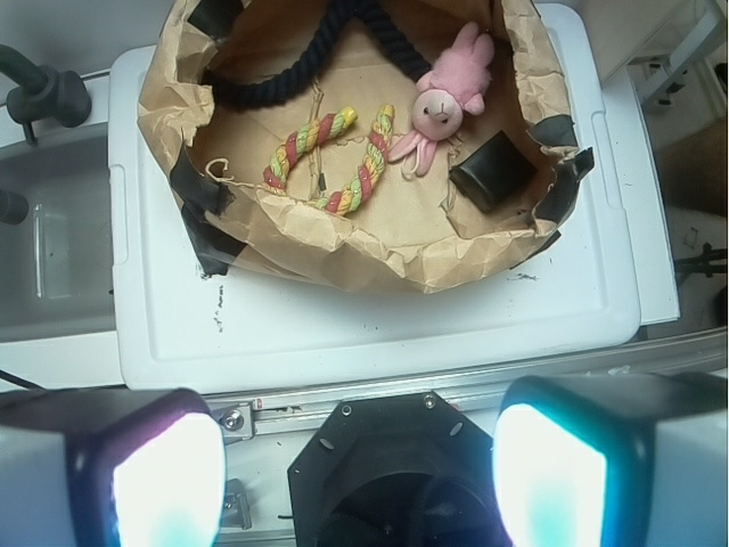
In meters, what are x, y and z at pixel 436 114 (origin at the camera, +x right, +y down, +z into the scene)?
(0.065, -0.118, 0.266)

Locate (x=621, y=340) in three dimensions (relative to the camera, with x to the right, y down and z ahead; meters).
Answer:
(0.218, 0.049, 0.285)

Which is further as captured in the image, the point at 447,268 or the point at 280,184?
the point at 280,184

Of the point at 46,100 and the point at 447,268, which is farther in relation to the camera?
the point at 46,100

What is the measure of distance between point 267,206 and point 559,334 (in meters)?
0.244

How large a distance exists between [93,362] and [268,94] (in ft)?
0.858

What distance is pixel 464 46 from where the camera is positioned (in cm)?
25.7

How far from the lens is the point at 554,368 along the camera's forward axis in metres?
0.287

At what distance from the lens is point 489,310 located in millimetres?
290

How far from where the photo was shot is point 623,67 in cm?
30.5

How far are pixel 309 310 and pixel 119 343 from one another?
0.159 metres

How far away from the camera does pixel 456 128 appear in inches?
11.09

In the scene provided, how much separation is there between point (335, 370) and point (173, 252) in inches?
6.33

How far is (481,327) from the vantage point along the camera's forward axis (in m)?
0.290

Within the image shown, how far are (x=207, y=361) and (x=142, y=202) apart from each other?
14.2cm

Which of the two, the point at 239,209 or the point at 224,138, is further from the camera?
the point at 224,138

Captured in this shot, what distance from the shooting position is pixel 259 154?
0.994ft

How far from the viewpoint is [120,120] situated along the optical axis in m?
0.311

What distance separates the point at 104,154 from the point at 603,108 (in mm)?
431

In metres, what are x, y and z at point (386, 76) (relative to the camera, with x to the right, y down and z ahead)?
(0.034, -0.168, 0.308)

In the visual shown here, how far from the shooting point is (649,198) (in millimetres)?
296
